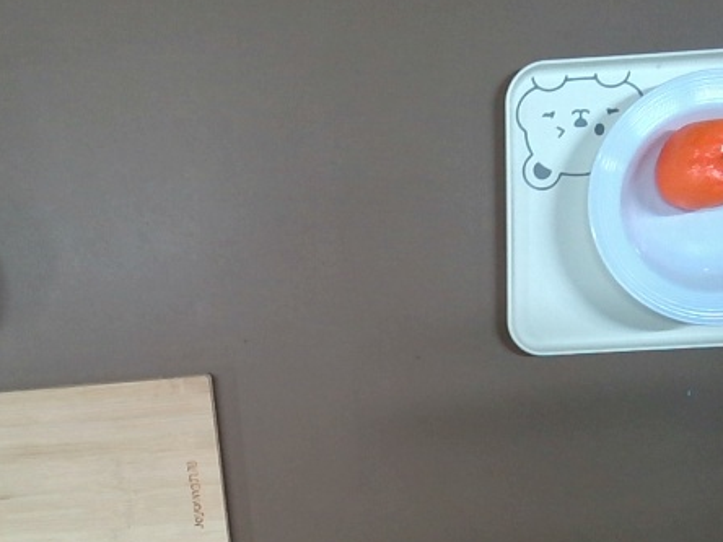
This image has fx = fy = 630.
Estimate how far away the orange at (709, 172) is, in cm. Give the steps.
Real size ≈ 7.3 cm
Edge pixels: (702, 121), (715, 206)
Size in the image = √((715 - 702)² + (206 - 121)²) = 86 px
Depth = focal length × real size / size in the image = 630 × 7.3 / 86 = 53.5 cm
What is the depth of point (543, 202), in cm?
58.5
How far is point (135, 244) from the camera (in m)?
0.608
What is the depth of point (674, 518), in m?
0.623
